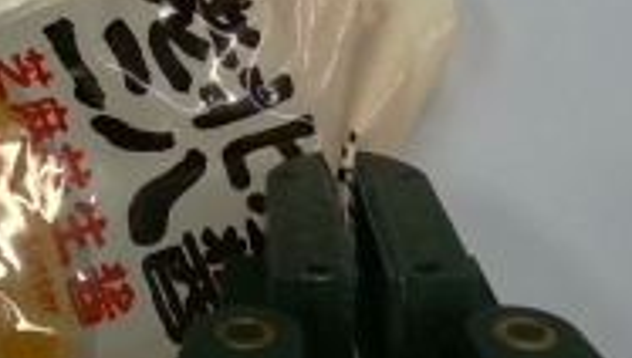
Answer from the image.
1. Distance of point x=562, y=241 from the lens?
approx. 118 mm
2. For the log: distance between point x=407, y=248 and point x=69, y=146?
approx. 59 mm
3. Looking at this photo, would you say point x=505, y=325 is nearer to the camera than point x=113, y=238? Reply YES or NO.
YES
